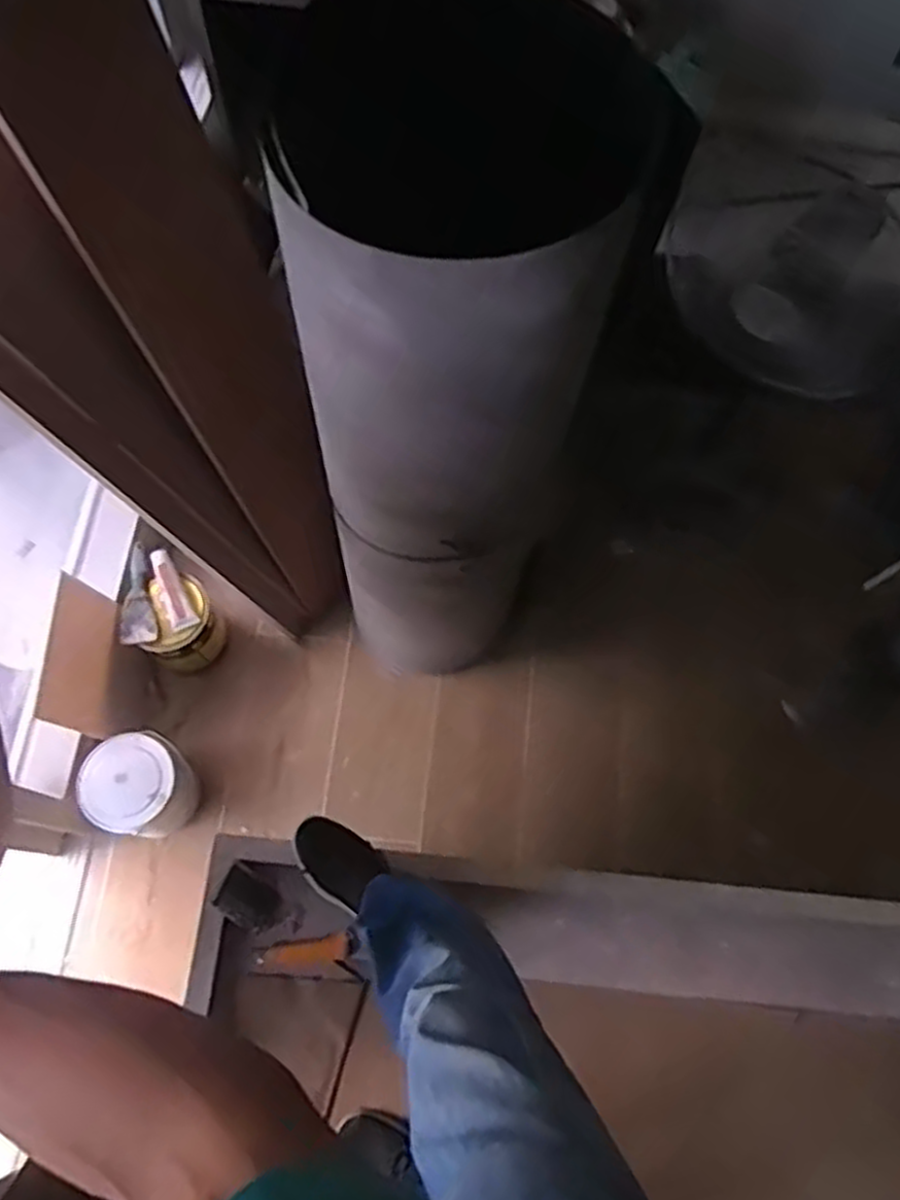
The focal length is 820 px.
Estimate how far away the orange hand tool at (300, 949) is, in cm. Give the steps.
Edge pixels: (256, 962), (356, 945)
Physical size across the view ≈ 15.4 cm
Size in the image = √((356 − 256)² + (962 − 945)²) = 101 px
Depth = focal length × physical size / size in the image = 820 × 15.4 / 101 = 125.0 cm
